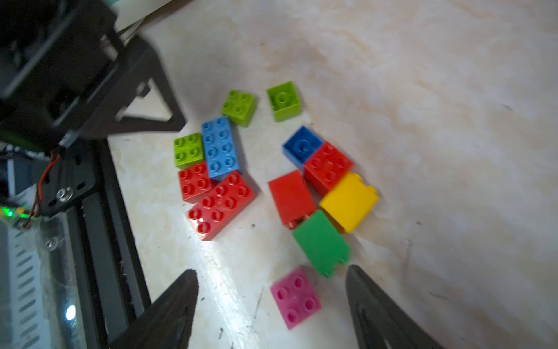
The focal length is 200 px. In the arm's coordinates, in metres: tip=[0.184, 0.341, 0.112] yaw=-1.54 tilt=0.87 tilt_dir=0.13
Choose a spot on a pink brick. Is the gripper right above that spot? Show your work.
Pink brick: pixel (295, 297)
Going straight down, the gripper lands at: (284, 268)
Gap right in the picture ≈ 0.009 m
Gap up in the picture ≈ -0.019 m
Picture right, in the arm's axes = (cos(yaw), sin(yaw)) = (cos(-1.54), sin(-1.54)) = (0.031, -1.000)
Picture up, in the arm's axes = (-sin(yaw), cos(yaw)) = (1.000, 0.031)
Move = gap right · picture right + gap up · picture up = 0.009 · (0.031, -1.000) + (-0.019) · (1.000, 0.031) = (-0.019, -0.010) m
Target = tip + move = (0.184, 0.341) + (-0.019, -0.010) = (0.165, 0.331) m
Length of the move = √((-0.019)² + (-0.010)²) = 0.021 m
Lined up (within 0.02 m)? 0.021 ≥ 0.02, so no
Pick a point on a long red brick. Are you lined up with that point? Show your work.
Long red brick: pixel (220, 204)
Going straight down, the gripper lands at: (284, 268)
Gap right in the picture ≈ -0.061 m
Gap up in the picture ≈ 0.053 m
Picture right, in the arm's axes = (cos(yaw), sin(yaw)) = (cos(-1.54), sin(-1.54)) = (0.031, -1.000)
Picture up, in the arm's axes = (-sin(yaw), cos(yaw)) = (1.000, 0.031)
Move = gap right · picture right + gap up · picture up = -0.061 · (0.031, -1.000) + 0.053 · (1.000, 0.031) = (0.051, 0.063) m
Target = tip + move = (0.184, 0.341) + (0.051, 0.063) = (0.235, 0.404) m
Length of the move = √(0.051² + 0.063²) = 0.081 m
Lined up (within 0.02 m)? 0.081 ≥ 0.02, so no
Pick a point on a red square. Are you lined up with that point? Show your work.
Red square: pixel (195, 181)
Going straight down, the gripper lands at: (284, 268)
Gap right in the picture ≈ -0.091 m
Gap up in the picture ≈ 0.076 m
Picture right, in the arm's axes = (cos(yaw), sin(yaw)) = (cos(-1.54), sin(-1.54)) = (0.031, -1.000)
Picture up, in the arm's axes = (-sin(yaw), cos(yaw)) = (1.000, 0.031)
Move = gap right · picture right + gap up · picture up = -0.091 · (0.031, -1.000) + 0.076 · (1.000, 0.031) = (0.073, 0.093) m
Target = tip + move = (0.184, 0.341) + (0.073, 0.093) = (0.257, 0.434) m
Length of the move = √(0.073² + 0.093²) = 0.118 m
Lined up (within 0.02 m)? 0.118 ≥ 0.02, so no
